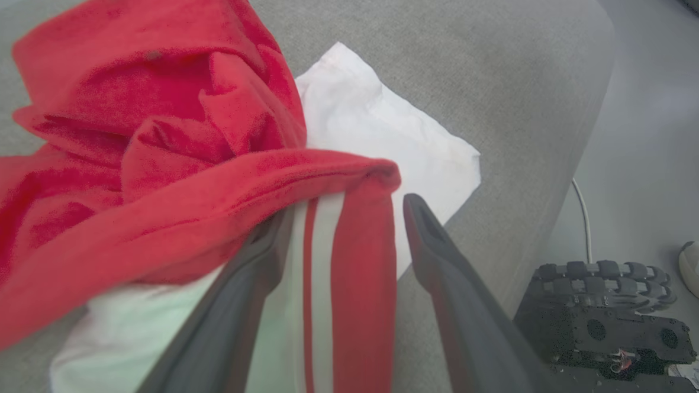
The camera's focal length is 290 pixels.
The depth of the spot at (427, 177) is eighteen centimetres.
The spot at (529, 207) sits twenty centimetres from the camera.
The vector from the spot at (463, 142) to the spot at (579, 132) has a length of eleven centimetres.
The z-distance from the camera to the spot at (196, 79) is thirteen centimetres.
